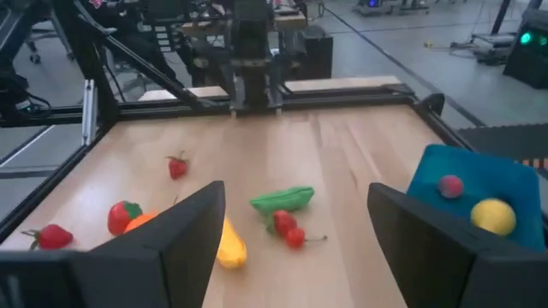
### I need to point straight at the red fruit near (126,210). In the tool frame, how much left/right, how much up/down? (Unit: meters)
Move the gripper 0.21m left and 0.15m down.

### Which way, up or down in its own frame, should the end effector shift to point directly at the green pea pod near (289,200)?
Go down.

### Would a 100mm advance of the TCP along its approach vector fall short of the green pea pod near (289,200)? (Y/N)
Y

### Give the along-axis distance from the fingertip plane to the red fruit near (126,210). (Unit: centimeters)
23cm more.

